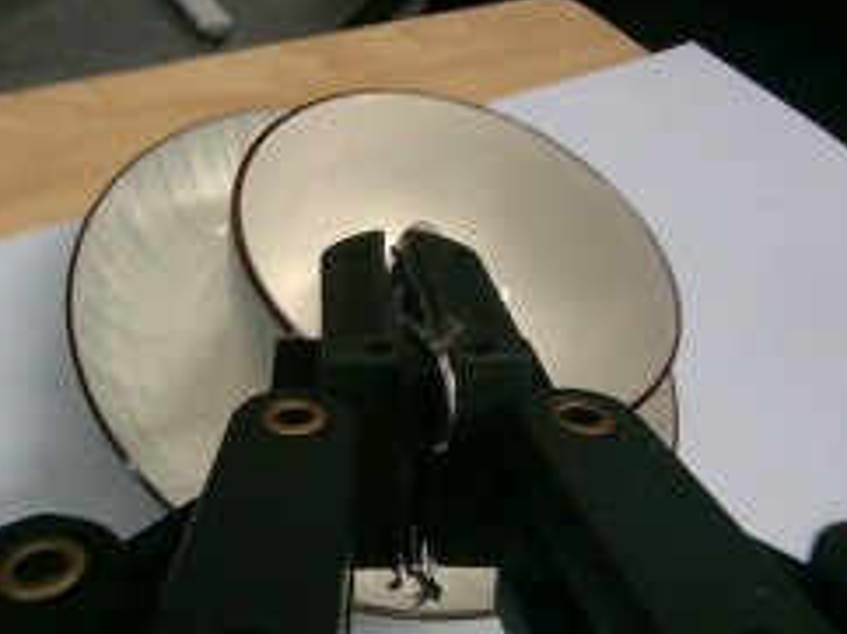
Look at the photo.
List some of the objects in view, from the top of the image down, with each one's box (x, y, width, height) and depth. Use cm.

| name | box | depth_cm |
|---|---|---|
| white plate | [231, 91, 448, 315] | 21.8 |
| white plate | [66, 109, 218, 399] | 22.2 |

